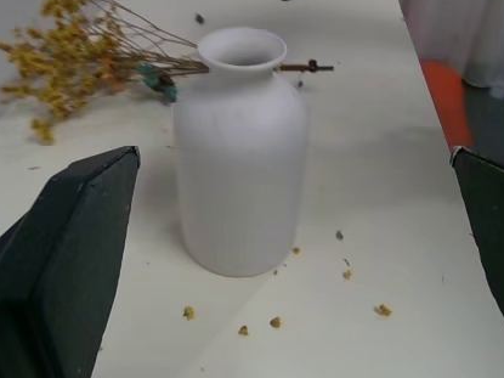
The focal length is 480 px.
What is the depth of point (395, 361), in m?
0.25
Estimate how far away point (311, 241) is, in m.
0.31
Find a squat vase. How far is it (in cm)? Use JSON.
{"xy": [238, 158], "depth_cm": 23.9}
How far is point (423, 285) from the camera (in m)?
0.29
